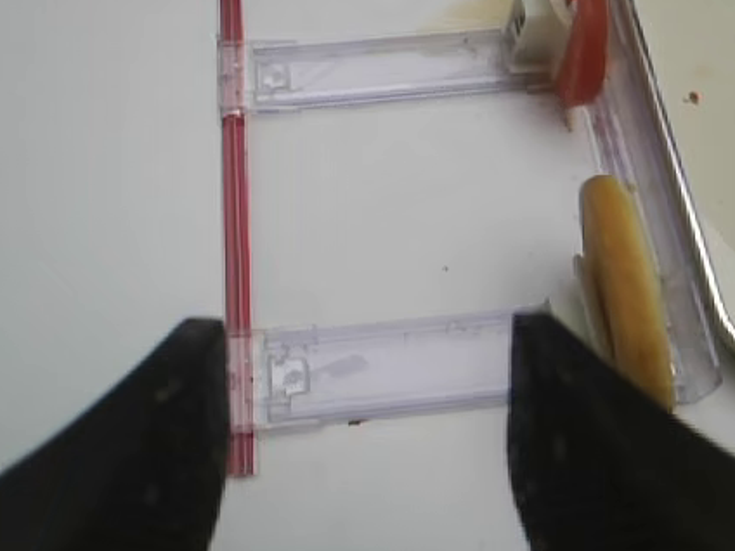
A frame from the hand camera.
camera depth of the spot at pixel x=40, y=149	37.8 cm
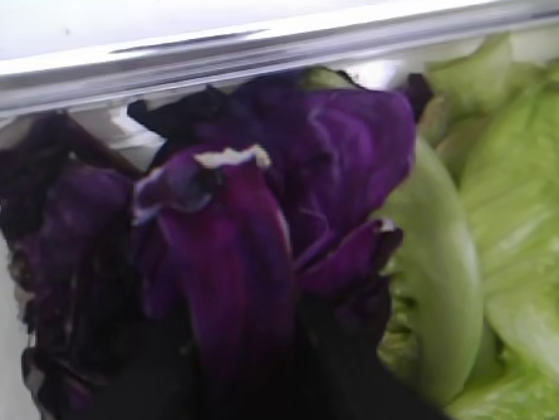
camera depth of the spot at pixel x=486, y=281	14.2 cm
